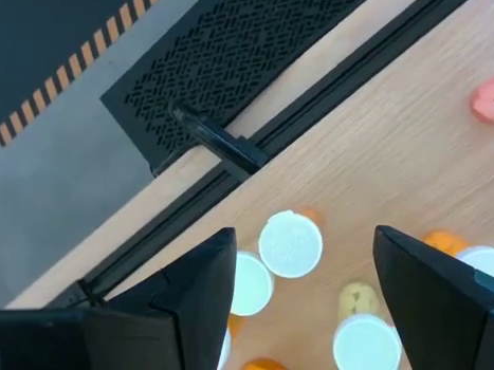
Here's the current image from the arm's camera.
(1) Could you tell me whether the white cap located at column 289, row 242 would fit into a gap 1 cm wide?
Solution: No.
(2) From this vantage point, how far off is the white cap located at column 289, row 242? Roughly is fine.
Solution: Approximately 14 cm.
